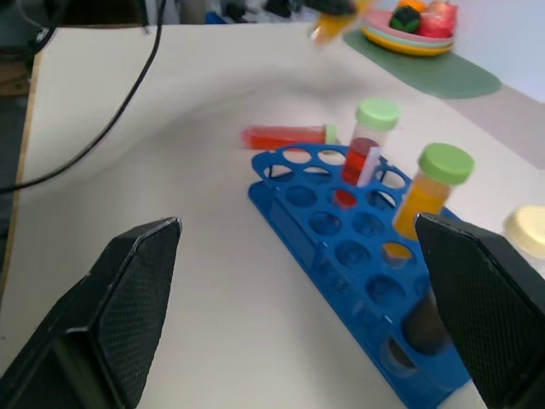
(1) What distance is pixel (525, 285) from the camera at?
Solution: 6.1 cm
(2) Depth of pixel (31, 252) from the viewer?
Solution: 27.8 cm
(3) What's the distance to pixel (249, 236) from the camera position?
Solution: 31.1 cm
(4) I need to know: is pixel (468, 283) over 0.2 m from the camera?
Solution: No
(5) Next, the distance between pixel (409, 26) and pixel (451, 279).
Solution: 71.7 cm
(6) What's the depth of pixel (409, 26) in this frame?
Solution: 65.0 cm
